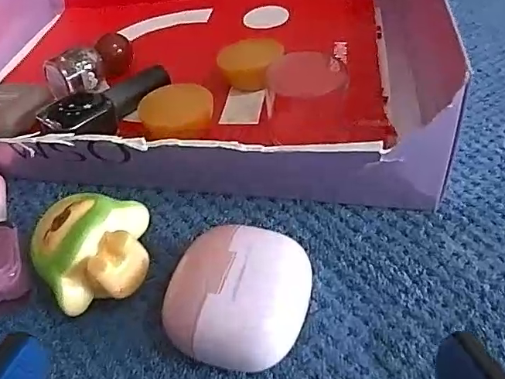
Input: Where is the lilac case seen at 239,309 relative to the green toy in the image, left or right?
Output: right
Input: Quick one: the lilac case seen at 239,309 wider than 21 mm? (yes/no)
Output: yes
